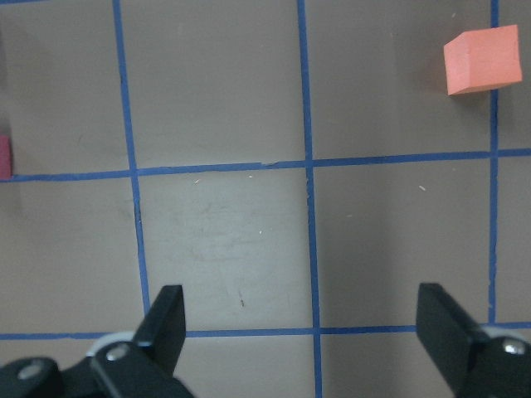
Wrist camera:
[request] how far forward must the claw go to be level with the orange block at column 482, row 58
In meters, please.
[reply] 0.318 meters
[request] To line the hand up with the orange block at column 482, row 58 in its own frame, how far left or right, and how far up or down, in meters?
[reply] 0.219 meters right / 0.135 meters up
